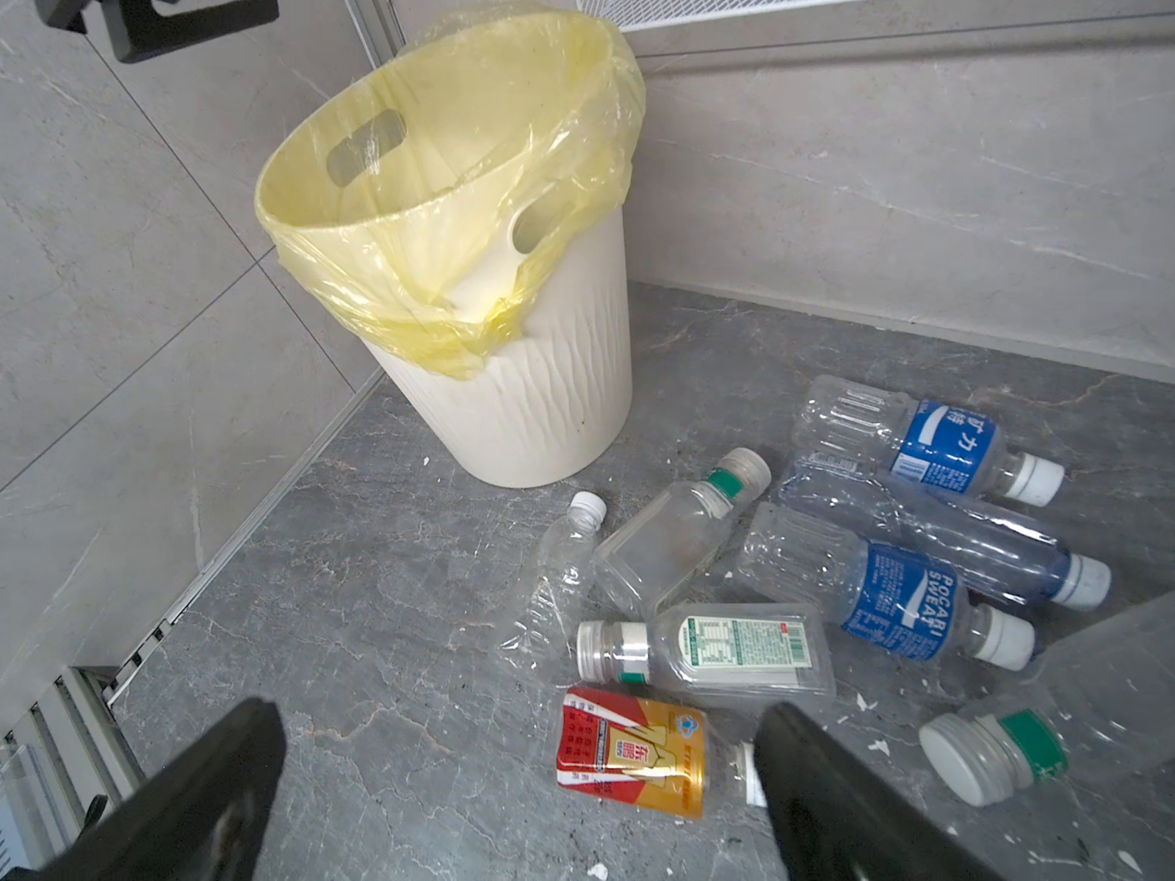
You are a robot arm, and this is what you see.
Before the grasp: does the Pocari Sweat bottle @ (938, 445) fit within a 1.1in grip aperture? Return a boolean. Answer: False
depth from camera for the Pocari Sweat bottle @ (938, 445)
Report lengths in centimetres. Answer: 35.4cm.
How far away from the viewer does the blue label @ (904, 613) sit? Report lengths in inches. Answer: 12.0in.
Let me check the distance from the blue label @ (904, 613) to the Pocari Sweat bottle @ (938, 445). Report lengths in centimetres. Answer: 12.5cm.
